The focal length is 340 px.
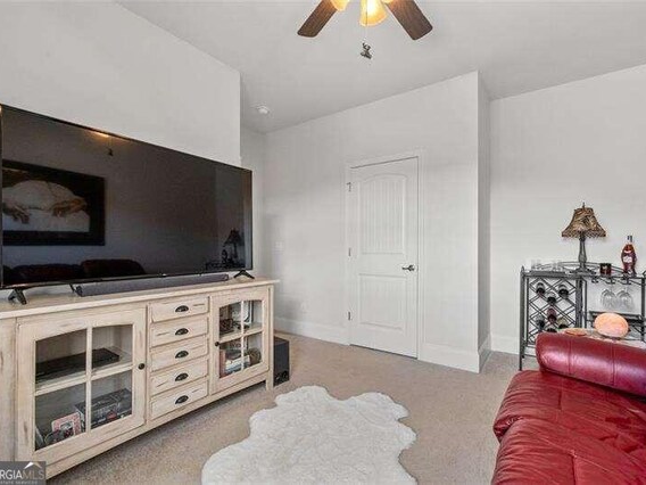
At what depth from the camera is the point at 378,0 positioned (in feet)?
5.53

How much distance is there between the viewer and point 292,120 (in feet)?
13.4

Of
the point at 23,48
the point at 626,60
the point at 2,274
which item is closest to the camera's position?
the point at 2,274

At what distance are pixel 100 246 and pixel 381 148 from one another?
2625 mm

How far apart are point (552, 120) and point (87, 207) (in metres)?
3.82

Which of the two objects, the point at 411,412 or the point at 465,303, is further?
the point at 465,303

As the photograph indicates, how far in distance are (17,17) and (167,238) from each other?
1354mm

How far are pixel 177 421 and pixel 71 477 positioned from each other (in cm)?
55

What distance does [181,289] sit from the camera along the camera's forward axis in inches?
80.7

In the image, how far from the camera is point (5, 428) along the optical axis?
1425 mm

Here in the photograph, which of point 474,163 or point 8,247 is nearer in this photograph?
point 8,247

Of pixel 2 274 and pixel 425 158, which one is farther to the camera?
pixel 425 158

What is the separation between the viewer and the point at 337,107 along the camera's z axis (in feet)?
12.1

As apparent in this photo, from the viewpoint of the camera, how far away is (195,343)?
2.09 meters

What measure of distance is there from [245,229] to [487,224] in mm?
2385

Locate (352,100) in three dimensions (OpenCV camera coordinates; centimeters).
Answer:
(31, -149, 352)

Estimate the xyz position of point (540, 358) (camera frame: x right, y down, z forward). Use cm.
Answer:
(108, 57, 162)

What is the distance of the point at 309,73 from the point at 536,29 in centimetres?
176

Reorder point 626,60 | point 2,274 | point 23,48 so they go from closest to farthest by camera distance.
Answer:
1. point 2,274
2. point 23,48
3. point 626,60

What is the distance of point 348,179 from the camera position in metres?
3.72

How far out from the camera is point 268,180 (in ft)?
14.9

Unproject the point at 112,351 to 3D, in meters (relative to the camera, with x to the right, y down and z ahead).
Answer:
(-1.09, 0.56, 1.80)

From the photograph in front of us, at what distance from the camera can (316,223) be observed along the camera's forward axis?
13.2ft
